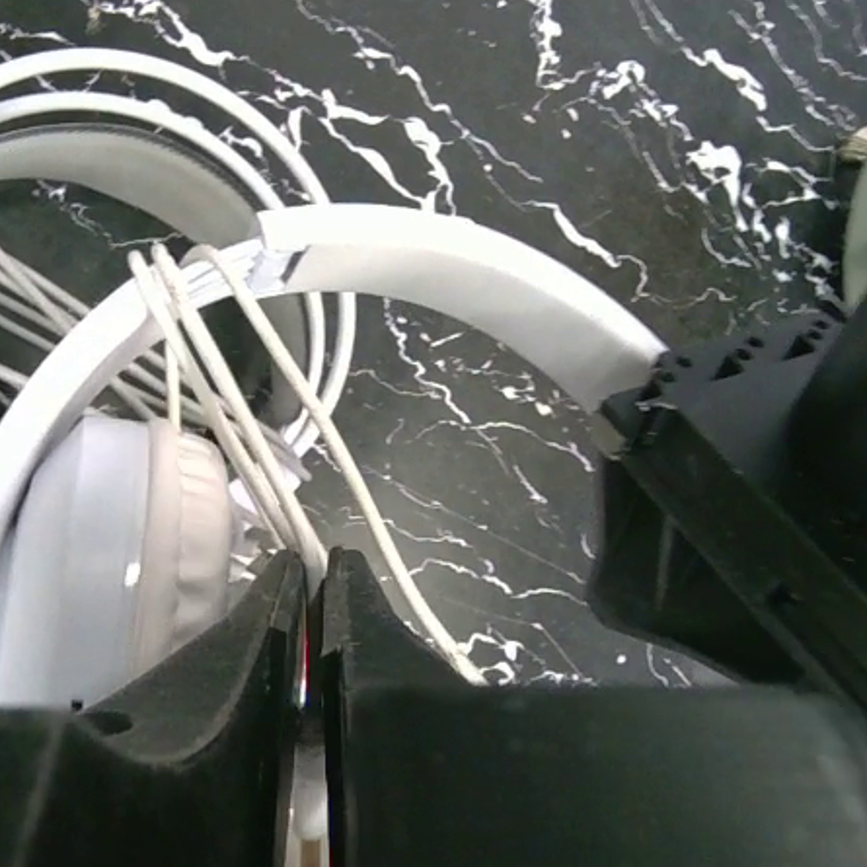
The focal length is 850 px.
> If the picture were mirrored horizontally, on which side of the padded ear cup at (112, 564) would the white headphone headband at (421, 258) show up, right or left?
left
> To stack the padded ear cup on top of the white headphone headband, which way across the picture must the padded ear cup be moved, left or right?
right
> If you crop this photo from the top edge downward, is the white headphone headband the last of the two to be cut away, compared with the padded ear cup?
no
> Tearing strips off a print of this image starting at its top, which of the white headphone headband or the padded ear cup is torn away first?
the white headphone headband
